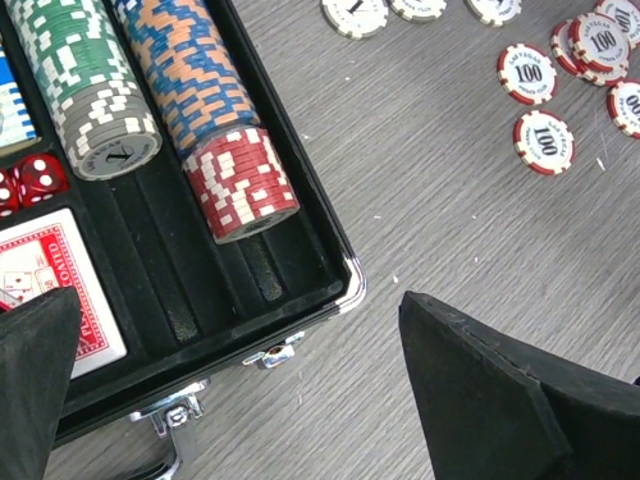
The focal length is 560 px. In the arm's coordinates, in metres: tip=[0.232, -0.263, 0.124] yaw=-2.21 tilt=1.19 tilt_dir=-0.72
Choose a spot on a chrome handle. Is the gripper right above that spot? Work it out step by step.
Chrome handle: at (178, 407)
Spot straight below the gripper: (200, 337)
Gap right in the picture ≈ -0.007 m
Gap up in the picture ≈ -0.026 m
Picture right, in the arm's axes = (cos(yaw), sin(yaw)) = (cos(-2.21), sin(-2.21)) = (-0.597, -0.803)
Picture up, in the arm's axes = (-sin(yaw), cos(yaw)) = (0.803, -0.597)
Move = gap right × picture right + gap up × picture up = -0.007 × (-0.597, -0.803) + (-0.026) × (0.803, -0.597) = (-0.017, 0.021) m
New position = tip + move = (0.232, -0.263) + (-0.017, 0.021) = (0.215, -0.242) m
Length of the move = √((-0.017)² + 0.021²) = 0.027 m
Lined up (within 0.02 m)? 0.027 ≥ 0.02, so no
